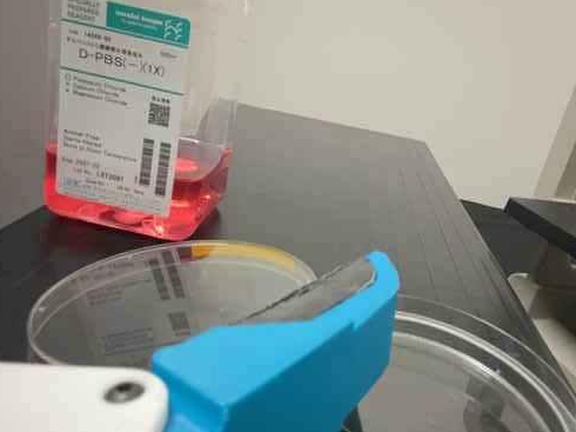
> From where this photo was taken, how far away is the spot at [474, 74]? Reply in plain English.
The range from the camera to the spot at [474, 74] is 108.0 cm.
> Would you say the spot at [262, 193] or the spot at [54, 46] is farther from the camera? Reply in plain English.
Of the spot at [262, 193] and the spot at [54, 46], the one farther from the camera is the spot at [262, 193].
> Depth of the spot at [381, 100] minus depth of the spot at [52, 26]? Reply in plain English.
The difference in camera distance, the spot at [381, 100] minus the spot at [52, 26], is 87.8 cm.
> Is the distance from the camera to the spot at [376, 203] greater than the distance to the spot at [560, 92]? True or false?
false
